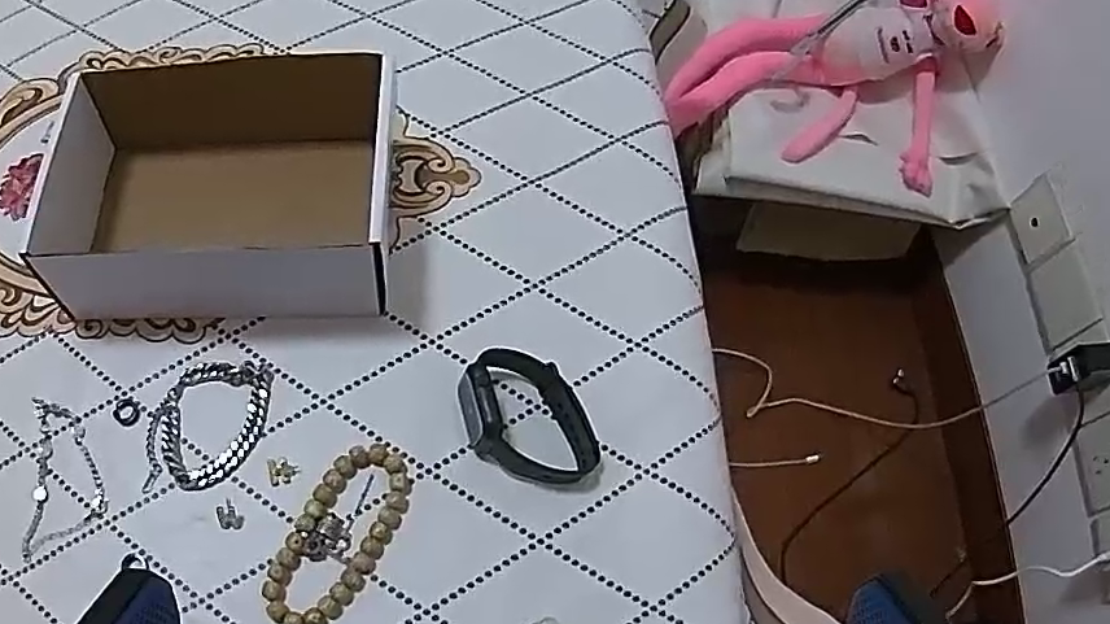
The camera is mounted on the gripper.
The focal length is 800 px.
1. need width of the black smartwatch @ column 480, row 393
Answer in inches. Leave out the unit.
2.3
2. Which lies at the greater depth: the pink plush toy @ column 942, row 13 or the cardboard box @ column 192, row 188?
pink plush toy
